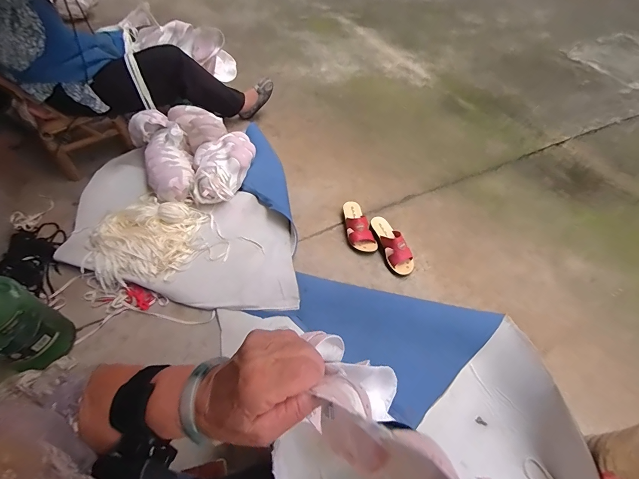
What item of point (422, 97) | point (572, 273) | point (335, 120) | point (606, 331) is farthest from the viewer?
point (422, 97)

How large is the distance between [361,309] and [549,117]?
1.631 m

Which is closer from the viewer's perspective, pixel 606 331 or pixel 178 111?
pixel 606 331

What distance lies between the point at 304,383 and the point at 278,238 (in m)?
0.901

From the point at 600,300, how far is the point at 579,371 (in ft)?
1.033

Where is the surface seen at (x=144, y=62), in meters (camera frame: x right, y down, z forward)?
(-0.631, -0.637, 1.204)

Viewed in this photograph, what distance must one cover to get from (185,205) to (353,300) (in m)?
0.680

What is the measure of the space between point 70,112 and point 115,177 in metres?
0.249

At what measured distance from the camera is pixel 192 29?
1.356 metres

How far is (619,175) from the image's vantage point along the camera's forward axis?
149.2cm

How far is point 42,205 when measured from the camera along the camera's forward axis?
4.129 feet

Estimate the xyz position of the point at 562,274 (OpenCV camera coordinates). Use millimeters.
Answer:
(816, 118, 1119)

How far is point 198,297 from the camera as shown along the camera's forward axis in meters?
1.012

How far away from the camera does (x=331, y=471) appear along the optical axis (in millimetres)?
373

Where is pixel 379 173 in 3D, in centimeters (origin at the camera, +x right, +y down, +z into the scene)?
(24.9, -27.4, 138.0)

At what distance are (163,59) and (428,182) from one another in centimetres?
110.9

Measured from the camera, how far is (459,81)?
6.511 feet

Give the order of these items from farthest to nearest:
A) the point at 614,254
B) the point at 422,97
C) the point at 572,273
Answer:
the point at 422,97 → the point at 614,254 → the point at 572,273

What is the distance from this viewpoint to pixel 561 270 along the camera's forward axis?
113.0cm

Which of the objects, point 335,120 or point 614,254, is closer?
point 614,254

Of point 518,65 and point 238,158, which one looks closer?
point 238,158

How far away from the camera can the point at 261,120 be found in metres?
1.607

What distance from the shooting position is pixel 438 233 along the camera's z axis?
119.0 centimetres
